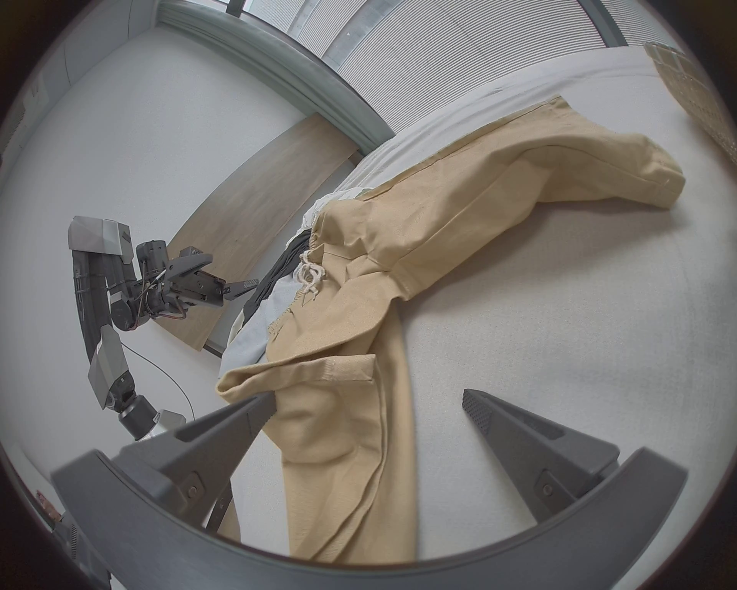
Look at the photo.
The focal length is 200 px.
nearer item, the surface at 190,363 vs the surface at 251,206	the surface at 190,363
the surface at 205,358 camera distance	706 millimetres
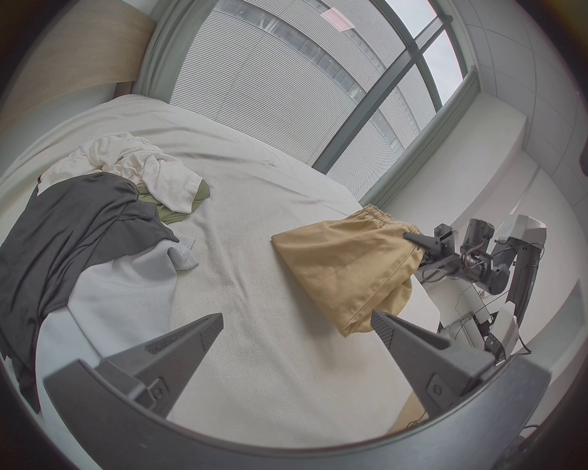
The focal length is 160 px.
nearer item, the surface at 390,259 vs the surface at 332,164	the surface at 390,259
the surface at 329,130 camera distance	1237 millimetres
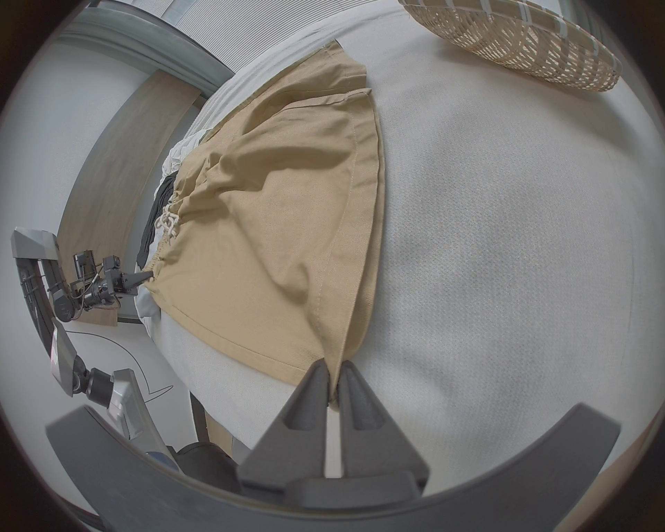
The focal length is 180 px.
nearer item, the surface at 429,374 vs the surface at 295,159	the surface at 429,374
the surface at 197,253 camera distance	205 millimetres
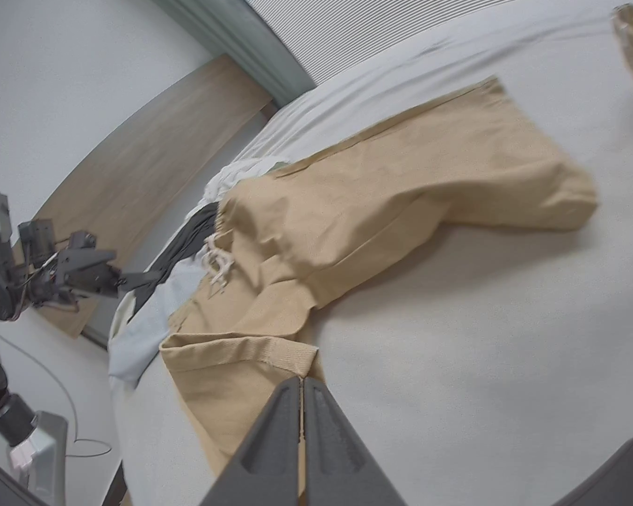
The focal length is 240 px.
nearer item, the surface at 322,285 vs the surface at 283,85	the surface at 322,285
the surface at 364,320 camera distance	166 millimetres
